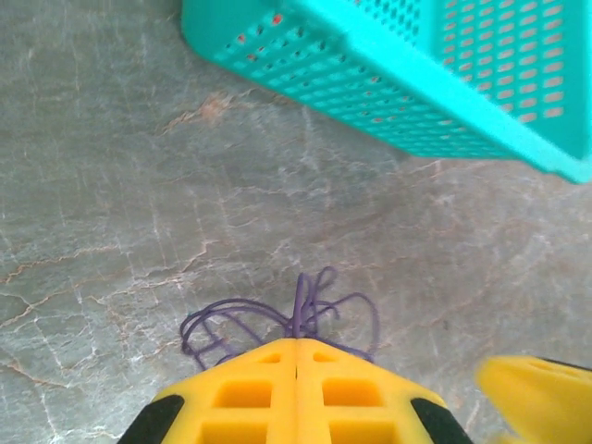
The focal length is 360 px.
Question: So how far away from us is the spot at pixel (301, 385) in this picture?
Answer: Looks like 68 millimetres.

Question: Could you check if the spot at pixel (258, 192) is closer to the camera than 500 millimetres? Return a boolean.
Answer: true

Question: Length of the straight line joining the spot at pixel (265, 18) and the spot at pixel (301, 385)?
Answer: I'd say 120 millimetres.

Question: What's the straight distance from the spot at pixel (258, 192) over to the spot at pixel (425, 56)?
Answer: 110 millimetres or so.

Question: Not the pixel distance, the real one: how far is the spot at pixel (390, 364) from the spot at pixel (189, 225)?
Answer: 170 millimetres or so.

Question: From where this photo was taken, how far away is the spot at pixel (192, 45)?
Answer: About 179 millimetres.

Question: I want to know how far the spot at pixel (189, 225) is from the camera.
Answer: About 181 millimetres from the camera.

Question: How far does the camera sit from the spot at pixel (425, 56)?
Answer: It's about 125 millimetres away.

